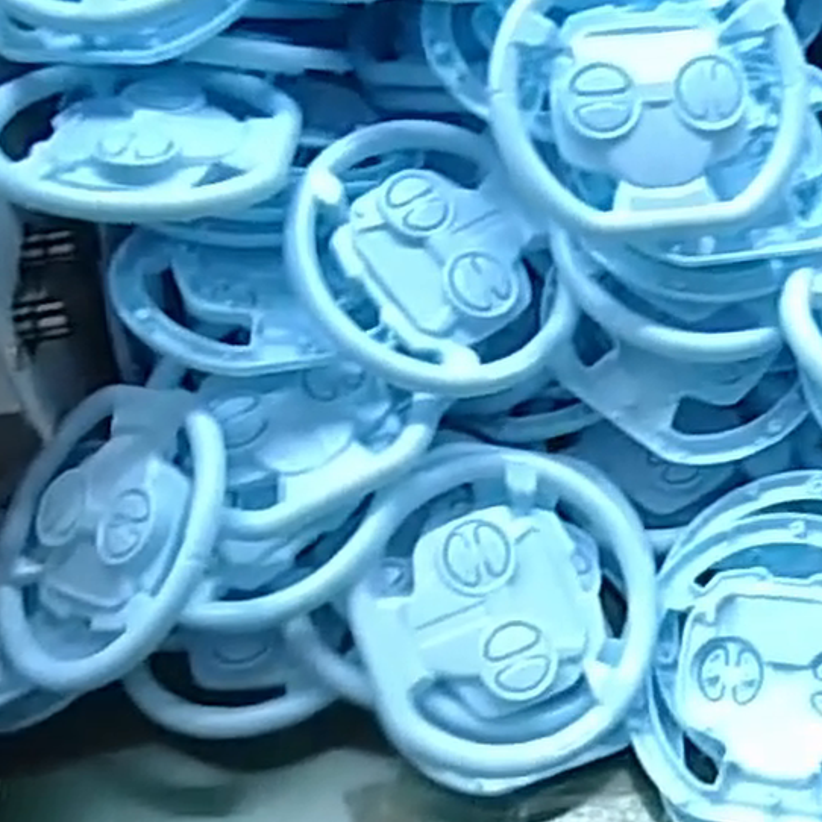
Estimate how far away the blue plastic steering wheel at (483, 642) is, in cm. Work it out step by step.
Endpoints: (496, 447), (496, 795)
Actual size ≈ 11.6 cm
Size in the image = 795 - 447 = 348 px
Focal length ≈ 1080 px
Distance from the camera = focal length × actual size / size in the image = 1080 × 11.6 / 348 = 36.0 cm
